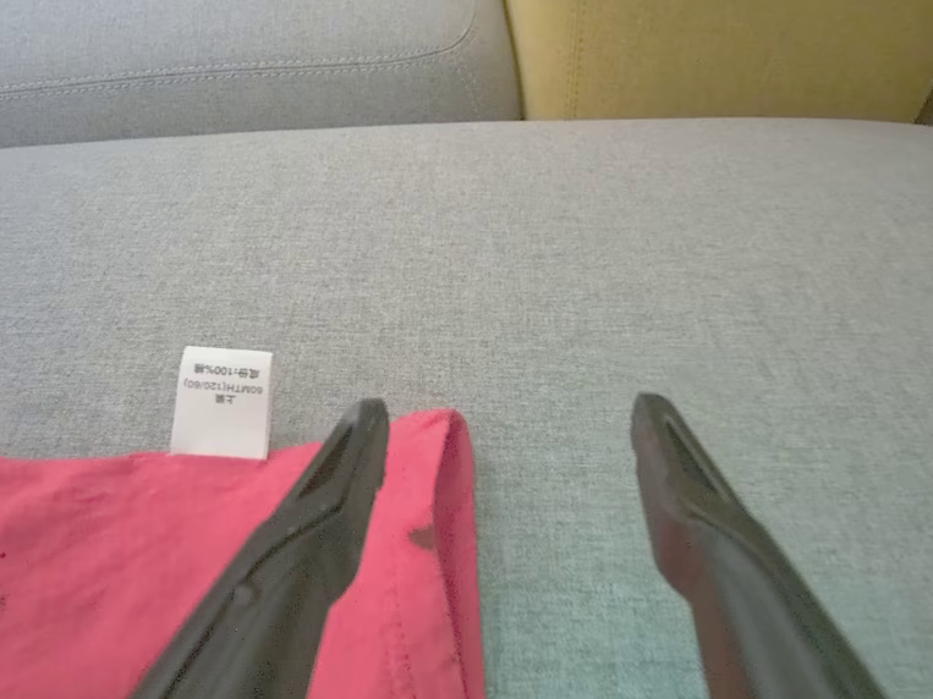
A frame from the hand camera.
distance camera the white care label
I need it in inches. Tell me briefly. I'd estimate 7.4 inches.
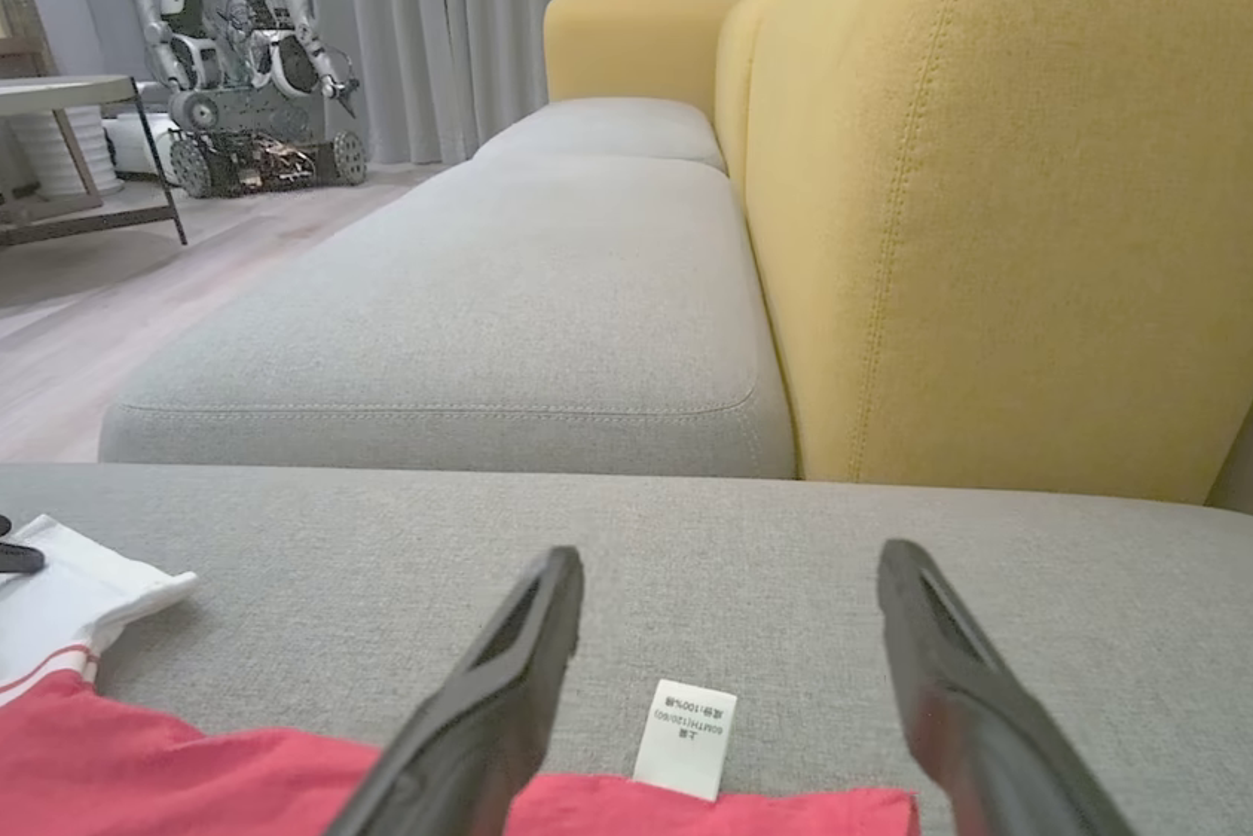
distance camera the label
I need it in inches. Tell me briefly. I'd estimate 9.1 inches.
